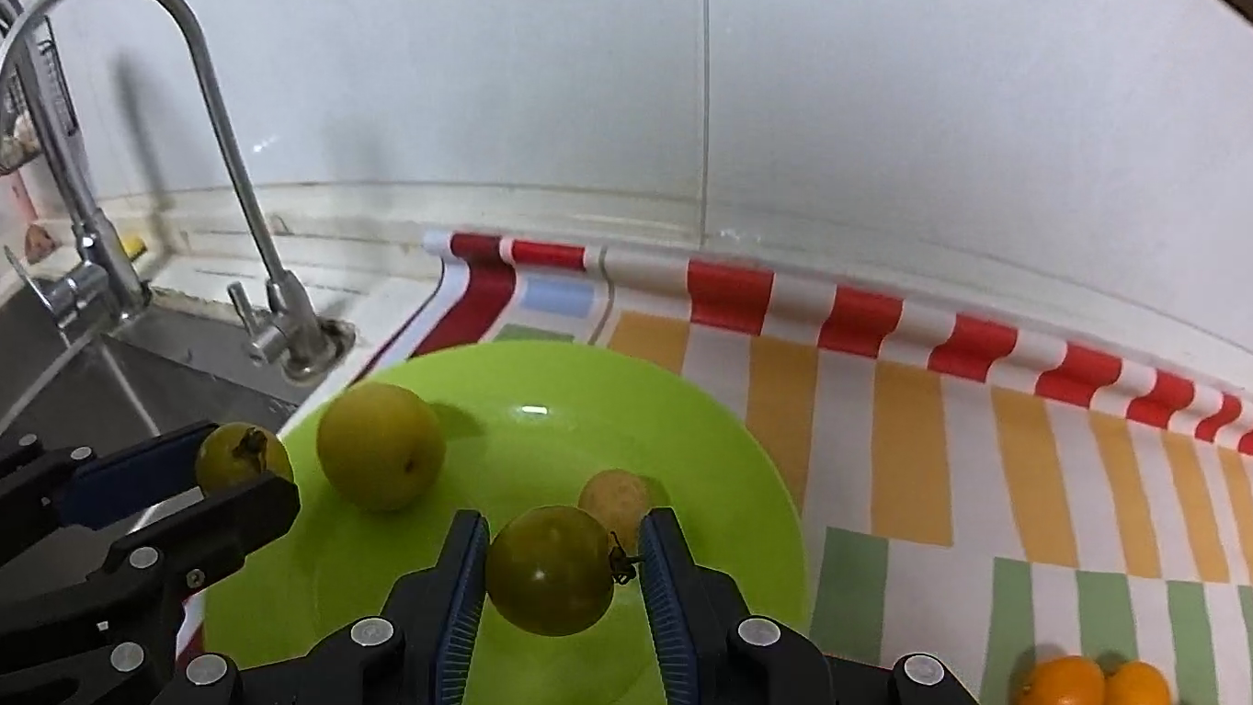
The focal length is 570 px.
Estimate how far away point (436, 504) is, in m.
0.22
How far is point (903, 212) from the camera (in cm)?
23.3
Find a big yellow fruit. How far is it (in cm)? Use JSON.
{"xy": [381, 445], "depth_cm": 19.6}
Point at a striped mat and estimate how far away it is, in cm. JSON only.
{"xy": [968, 437], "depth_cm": 21.9}
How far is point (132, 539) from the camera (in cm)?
9.8
